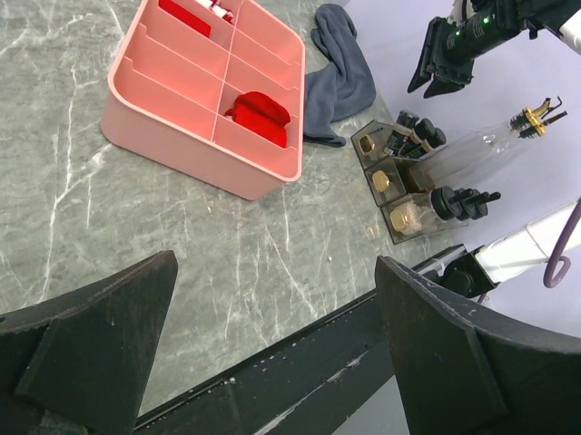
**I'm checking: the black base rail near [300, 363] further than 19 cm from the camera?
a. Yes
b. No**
a. Yes

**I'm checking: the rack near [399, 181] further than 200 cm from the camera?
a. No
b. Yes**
a. No

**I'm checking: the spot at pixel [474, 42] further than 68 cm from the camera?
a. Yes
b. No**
b. No

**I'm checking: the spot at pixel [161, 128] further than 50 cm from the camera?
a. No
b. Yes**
a. No

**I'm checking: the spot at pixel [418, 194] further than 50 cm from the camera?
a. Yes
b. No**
a. Yes

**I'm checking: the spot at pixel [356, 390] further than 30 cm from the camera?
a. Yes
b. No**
a. Yes

